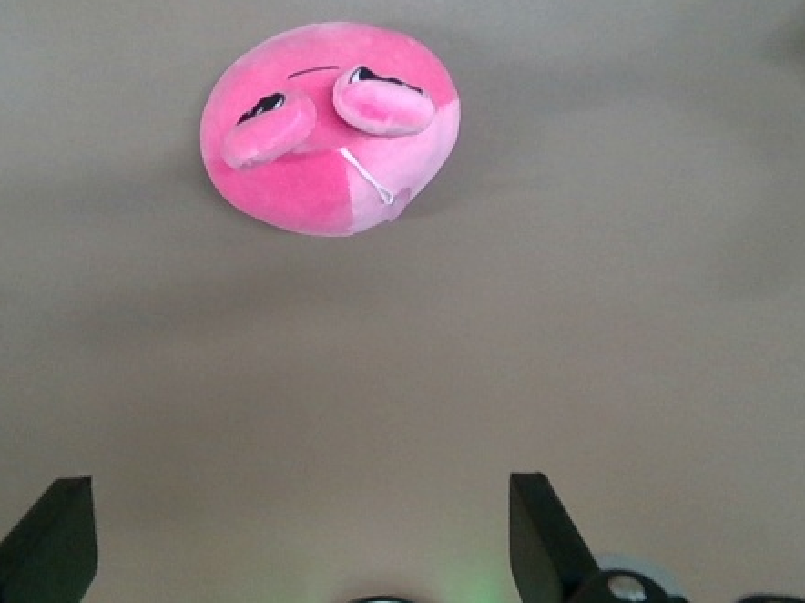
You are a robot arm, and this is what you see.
[request] What distance lies between the pink toy and the tips of the gripper? Report lengths in inches. Leave out the unit.
[reply] 11.9
